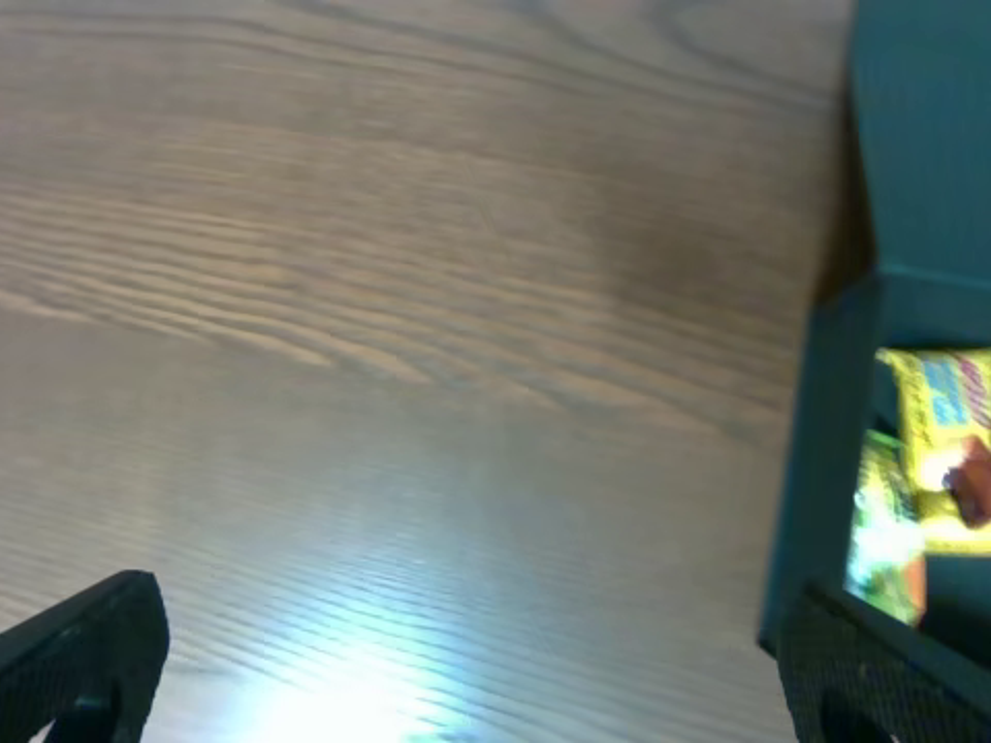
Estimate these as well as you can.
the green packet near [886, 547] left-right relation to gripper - right
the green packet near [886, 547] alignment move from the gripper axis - right 8 in, down 6 in
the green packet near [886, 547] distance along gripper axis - 7 in
